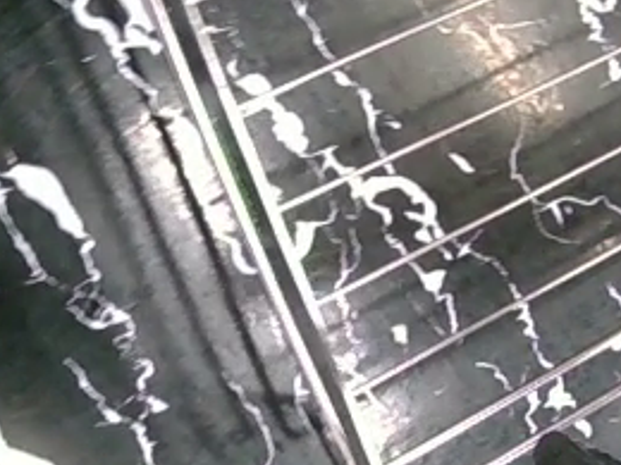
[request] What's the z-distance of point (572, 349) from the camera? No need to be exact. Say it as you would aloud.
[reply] Thirty-four centimetres
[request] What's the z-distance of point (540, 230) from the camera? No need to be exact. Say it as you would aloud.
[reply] Thirty-three centimetres
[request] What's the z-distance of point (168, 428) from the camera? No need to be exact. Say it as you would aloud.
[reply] Twenty-eight centimetres
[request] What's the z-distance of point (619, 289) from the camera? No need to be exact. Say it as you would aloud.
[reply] Thirty-four centimetres
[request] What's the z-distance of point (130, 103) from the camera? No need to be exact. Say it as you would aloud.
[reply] Twenty-seven centimetres
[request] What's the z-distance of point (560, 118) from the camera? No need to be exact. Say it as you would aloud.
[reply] Thirty-two centimetres
